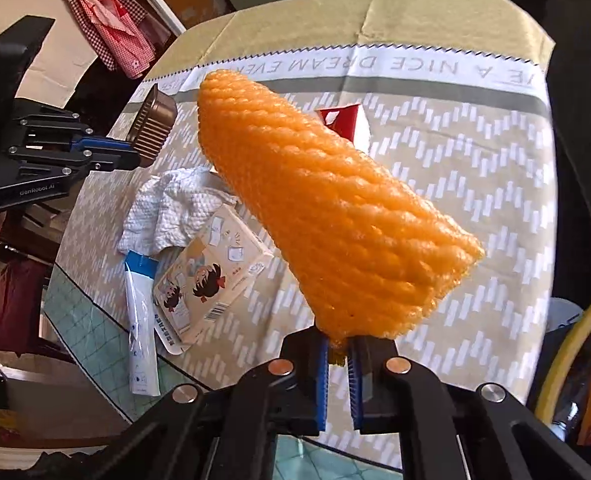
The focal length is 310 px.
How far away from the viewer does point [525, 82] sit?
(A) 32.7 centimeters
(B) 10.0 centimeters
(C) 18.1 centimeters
(C)
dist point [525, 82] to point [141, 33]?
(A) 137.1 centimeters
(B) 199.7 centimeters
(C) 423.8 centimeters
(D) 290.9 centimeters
(A)
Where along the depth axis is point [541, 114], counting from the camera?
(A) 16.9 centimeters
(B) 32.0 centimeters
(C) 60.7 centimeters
(A)
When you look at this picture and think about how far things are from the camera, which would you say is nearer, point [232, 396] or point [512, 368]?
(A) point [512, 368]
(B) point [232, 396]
(B)
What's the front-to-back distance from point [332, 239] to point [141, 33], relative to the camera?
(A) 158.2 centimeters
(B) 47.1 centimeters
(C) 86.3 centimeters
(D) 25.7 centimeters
(C)
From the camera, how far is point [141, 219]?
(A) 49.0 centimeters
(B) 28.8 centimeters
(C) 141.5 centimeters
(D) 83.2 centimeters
(B)
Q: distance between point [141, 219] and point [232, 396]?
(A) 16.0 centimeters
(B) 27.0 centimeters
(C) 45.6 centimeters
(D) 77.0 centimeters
(B)
